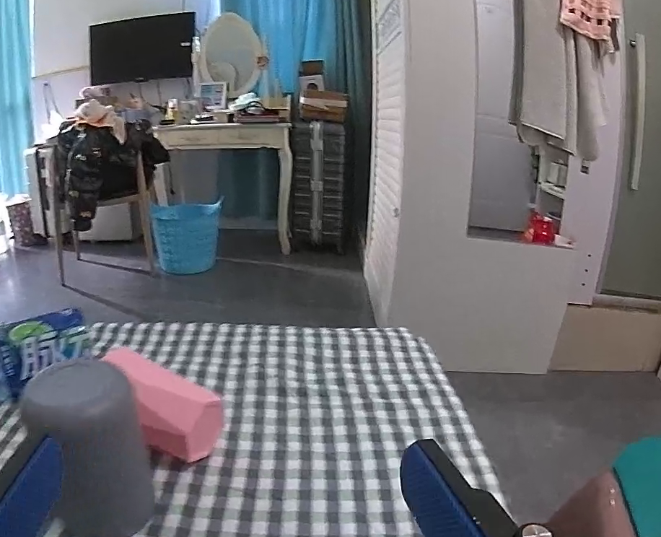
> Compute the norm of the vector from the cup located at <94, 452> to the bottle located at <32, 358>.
0.19 meters
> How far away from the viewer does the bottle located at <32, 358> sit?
0.32 meters
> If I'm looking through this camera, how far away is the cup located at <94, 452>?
0.19 meters
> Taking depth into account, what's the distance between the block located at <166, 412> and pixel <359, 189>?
2.28 meters
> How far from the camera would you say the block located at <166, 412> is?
0.28 meters
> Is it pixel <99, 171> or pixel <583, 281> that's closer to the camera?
pixel <583, 281>
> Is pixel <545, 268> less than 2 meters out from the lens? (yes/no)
yes
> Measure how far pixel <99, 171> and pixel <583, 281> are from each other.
1.85 meters
